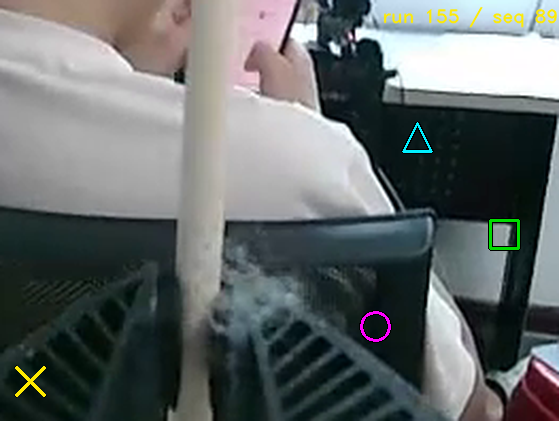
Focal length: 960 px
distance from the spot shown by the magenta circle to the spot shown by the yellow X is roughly 51.9cm
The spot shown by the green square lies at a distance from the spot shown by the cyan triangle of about 42.3cm.
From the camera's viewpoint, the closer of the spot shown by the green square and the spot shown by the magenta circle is the spot shown by the magenta circle.
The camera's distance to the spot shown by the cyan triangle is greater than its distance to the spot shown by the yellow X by 185.2cm.
